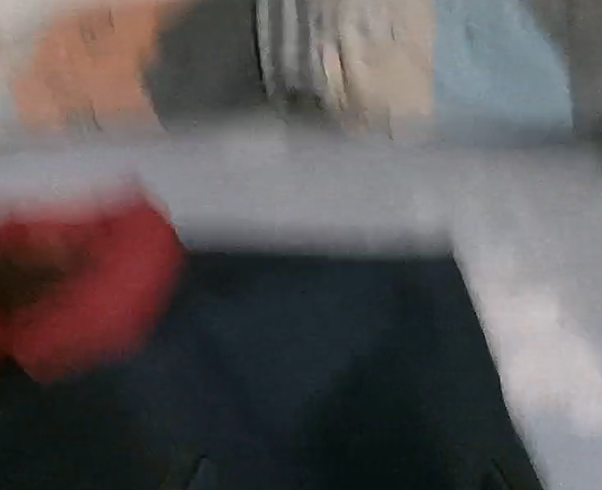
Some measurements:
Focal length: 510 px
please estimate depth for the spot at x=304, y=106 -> 0.522 metres
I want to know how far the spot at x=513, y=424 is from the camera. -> 0.206 metres
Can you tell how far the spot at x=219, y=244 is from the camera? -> 0.310 metres
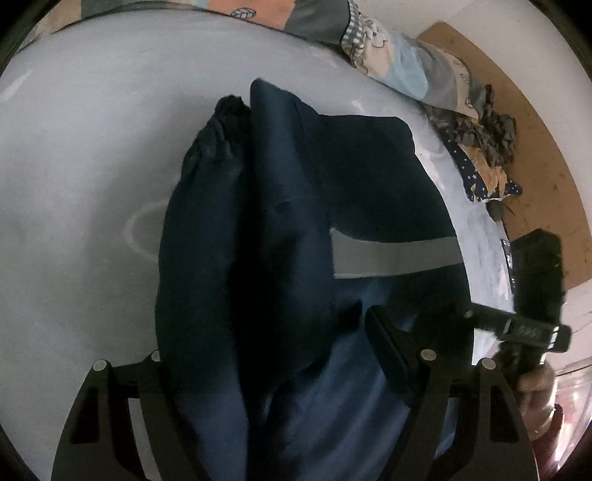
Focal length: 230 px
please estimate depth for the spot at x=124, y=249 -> 0.110 metres
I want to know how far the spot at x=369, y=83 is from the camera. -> 0.403 metres
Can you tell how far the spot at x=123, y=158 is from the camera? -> 0.123 metres
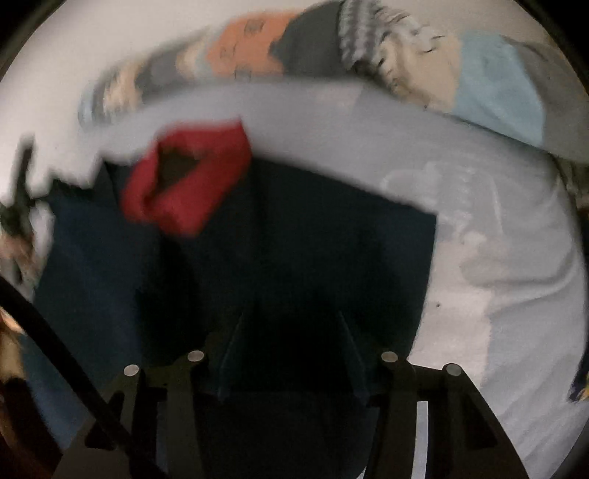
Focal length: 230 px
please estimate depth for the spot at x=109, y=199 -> 0.230 metres
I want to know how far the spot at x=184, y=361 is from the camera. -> 0.073 metres
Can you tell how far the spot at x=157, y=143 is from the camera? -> 0.245 metres
